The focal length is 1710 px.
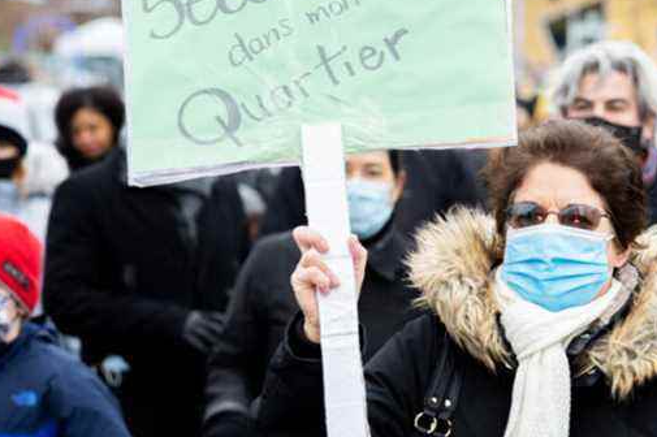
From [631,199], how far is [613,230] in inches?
3.5

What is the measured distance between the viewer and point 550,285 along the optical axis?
3350mm

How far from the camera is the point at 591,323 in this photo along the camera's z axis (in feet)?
11.0

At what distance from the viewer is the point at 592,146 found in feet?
11.4

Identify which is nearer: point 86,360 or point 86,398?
point 86,398

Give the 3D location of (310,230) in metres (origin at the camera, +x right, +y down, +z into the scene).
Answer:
(-0.03, 0.02, 3.15)

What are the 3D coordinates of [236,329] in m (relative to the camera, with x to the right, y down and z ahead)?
(-0.28, 0.34, 5.19)

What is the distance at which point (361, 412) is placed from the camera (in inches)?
122

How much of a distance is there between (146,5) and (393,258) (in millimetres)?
1762

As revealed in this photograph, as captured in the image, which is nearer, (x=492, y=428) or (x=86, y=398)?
(x=492, y=428)

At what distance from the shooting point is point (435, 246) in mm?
3557

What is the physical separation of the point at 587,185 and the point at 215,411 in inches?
81.0

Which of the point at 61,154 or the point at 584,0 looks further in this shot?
the point at 584,0

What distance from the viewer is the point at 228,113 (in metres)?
3.32

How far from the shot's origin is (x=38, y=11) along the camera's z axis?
2449 inches

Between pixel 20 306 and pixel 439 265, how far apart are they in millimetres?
1692

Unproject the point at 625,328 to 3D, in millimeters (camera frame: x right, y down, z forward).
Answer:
(582, 216, 3329)

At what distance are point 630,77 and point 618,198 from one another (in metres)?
2.27

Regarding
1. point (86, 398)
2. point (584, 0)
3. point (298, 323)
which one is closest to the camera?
point (298, 323)

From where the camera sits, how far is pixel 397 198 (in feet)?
17.3

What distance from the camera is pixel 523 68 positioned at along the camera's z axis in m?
32.4

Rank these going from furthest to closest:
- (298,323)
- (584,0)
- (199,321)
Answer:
(584,0)
(199,321)
(298,323)

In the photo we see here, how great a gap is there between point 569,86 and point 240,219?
5.24 ft
